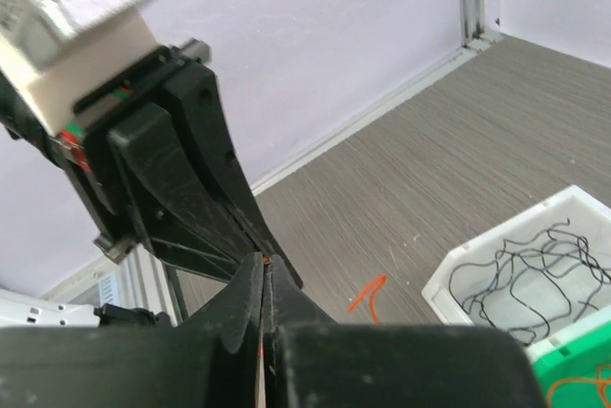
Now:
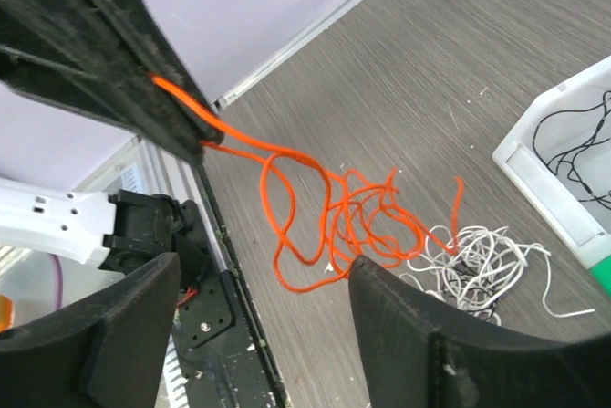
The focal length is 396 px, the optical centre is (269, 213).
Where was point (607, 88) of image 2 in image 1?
[497, 249]
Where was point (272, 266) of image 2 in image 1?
hidden
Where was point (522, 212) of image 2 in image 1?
hidden
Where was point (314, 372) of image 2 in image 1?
out of view
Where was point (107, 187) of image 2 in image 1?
[83, 293]
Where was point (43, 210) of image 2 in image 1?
[35, 320]
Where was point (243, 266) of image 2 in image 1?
hidden
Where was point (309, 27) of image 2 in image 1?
[280, 168]
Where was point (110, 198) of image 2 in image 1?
[96, 311]
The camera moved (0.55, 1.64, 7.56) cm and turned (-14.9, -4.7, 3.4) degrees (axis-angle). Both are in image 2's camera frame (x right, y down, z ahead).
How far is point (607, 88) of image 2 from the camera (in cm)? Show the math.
Match in image 1: (497, 249)
Lens distortion: small
Corrected for the turn = (497, 249) rotated by (14.9, 4.7, -3.4) degrees = (545, 129)
Parallax in x = 545 - 607 = -62 px
Pixels from centre = 545 - 269 = 276 px
Depth = (focal length * move right - pixels from centre * move ahead) / parallax = (396 * 0.55 - 276 * 7.56) / (-62) = (217.8 - 2086.56) / (-62) = -1868.76 / (-62) = 30.1 cm
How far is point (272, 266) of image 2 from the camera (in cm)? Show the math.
Match in image 1: hidden, so can't triangulate
Depth by eye ≈ 46.2 cm
